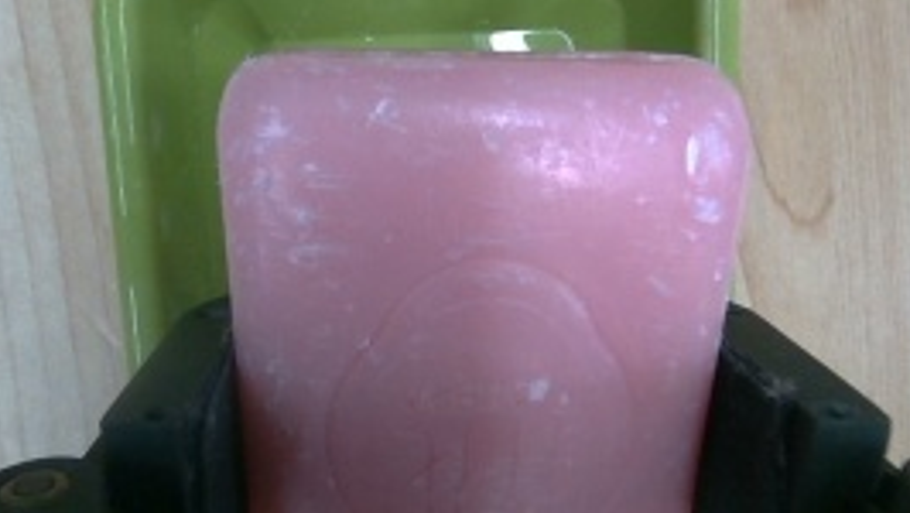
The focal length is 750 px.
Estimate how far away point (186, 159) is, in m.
0.110
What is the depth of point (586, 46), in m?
0.124
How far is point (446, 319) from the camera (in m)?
0.063
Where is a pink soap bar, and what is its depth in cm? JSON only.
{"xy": [484, 200], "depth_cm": 6.0}
